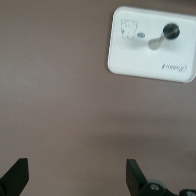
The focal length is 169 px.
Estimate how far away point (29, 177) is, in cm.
58.6
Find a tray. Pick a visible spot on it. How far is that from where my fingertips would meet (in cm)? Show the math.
Where the fingertips would meet: at (77, 169), depth ~ 16.4 cm
Tray: at (138, 60), depth ~ 57.4 cm
Ahead = object depth - fingertip depth = 57.4 - 16.4 = 41.0 cm
Right of the fingertips ~ 18.4 cm
Down from the fingertips ~ -21.6 cm
Distance = sqrt(ahead**2 + right**2 + down**2) = sqrt(41.0**2 + 18.4**2 + (-21.6)**2) = 49.9 cm
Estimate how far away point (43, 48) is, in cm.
56.4
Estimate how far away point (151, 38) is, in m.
0.57
